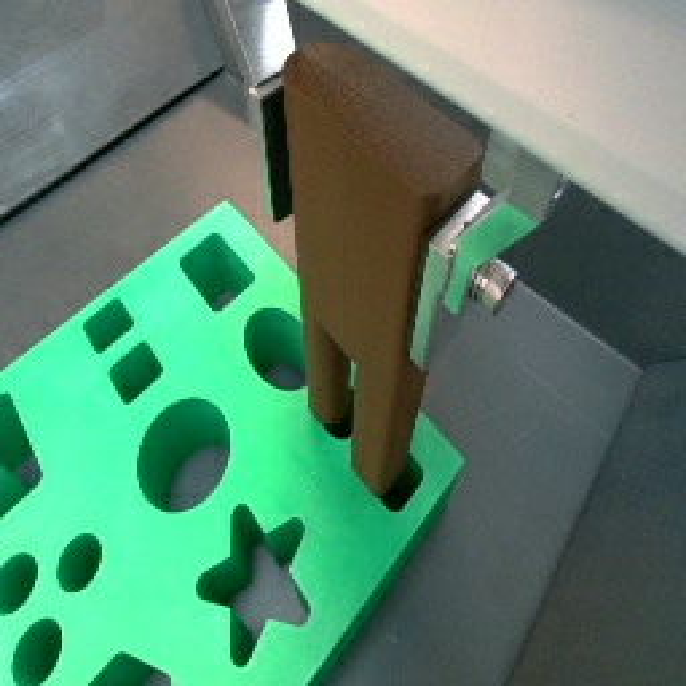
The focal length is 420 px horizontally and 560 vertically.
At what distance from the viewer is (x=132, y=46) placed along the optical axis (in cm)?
45.4

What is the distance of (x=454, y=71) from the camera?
76 mm

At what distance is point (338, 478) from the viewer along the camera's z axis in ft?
0.743

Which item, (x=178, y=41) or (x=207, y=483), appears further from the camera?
(x=178, y=41)

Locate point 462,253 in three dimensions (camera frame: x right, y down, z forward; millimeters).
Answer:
(31, -17, 103)

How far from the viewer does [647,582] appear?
20.8 centimetres

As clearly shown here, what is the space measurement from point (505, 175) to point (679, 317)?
0.893 ft

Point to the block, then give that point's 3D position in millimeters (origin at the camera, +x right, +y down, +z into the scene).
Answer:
[373, 255], at (12, -19, 125)

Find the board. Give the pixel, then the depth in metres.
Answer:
(162, 470), 0.263 metres

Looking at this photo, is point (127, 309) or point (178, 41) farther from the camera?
point (178, 41)

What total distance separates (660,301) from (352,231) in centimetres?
26.7

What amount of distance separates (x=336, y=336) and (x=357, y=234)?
4.6cm

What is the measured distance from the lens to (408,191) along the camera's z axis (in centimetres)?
10.2

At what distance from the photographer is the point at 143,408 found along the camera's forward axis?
0.815 feet

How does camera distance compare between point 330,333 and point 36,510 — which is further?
point 36,510

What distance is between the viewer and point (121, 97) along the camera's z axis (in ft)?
1.468

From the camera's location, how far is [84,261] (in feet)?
1.227

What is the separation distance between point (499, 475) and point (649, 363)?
136mm

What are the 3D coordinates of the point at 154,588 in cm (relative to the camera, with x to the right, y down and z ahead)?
(-8.9, 9.1, 20.4)
